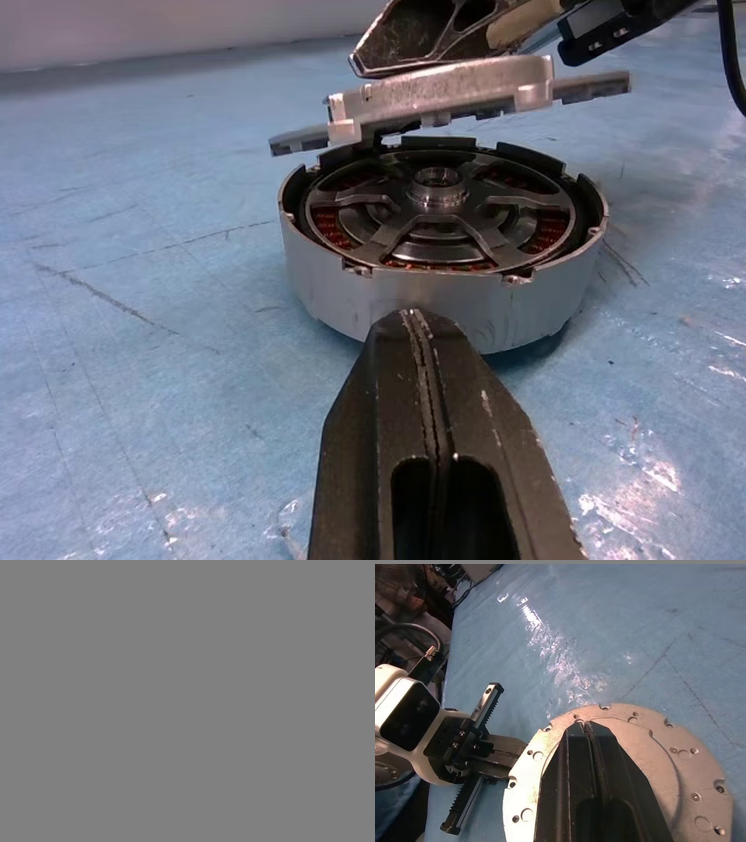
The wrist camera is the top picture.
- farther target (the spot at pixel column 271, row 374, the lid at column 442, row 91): The spot at pixel column 271, row 374
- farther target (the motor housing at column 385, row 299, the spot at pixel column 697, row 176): The spot at pixel column 697, row 176
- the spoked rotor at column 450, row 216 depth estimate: 12.6 centimetres
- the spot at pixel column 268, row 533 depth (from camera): 8.9 centimetres
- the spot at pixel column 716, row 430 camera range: 10.7 centimetres
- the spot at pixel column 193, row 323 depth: 14.0 centimetres
